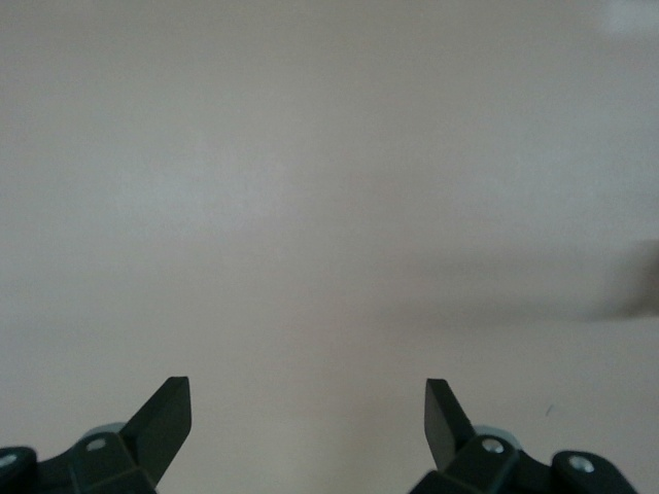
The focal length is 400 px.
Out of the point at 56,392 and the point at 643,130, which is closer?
the point at 643,130

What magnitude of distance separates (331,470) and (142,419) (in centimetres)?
60.9

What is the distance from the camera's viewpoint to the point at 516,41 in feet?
1.92

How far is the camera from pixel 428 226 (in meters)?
0.61

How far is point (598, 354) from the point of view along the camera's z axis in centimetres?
62.0

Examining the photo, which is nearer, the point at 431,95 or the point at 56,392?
the point at 431,95

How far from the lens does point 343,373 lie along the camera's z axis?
629mm

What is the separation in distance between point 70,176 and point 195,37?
28.5 cm

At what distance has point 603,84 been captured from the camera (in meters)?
0.59

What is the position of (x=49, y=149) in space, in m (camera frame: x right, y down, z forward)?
(-0.434, -0.156, 0.607)

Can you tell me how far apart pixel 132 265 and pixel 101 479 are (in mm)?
592

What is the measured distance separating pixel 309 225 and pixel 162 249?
0.761ft

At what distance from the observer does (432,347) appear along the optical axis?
0.62m

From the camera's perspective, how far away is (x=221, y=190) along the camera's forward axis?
0.61 m

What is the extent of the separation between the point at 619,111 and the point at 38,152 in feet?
2.89

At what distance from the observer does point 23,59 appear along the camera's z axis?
0.60 m

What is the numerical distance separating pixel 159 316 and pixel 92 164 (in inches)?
10.08

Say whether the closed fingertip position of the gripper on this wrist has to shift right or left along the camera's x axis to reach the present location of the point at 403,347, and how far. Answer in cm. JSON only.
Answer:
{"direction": "right", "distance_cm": 12.0}

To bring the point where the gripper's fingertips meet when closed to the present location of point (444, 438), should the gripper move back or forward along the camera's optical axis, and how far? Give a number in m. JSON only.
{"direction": "back", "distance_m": 0.040}

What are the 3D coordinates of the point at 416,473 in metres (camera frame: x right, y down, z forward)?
(0.136, 0.360, 0.641)

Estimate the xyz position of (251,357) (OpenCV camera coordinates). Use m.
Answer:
(-0.128, 0.168, 0.629)

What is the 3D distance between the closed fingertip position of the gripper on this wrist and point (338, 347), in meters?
0.47

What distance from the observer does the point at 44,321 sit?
62.9 centimetres

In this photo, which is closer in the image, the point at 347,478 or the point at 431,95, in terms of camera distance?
the point at 431,95

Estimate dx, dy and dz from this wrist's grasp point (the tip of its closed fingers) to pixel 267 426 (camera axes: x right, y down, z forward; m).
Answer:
(-0.095, 0.219, 0.474)
